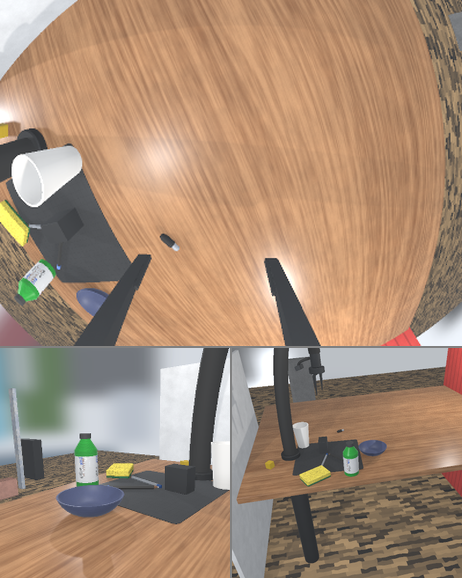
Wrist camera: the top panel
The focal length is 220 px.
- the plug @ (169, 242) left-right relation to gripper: left
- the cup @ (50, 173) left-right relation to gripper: left
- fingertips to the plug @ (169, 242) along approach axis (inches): 7
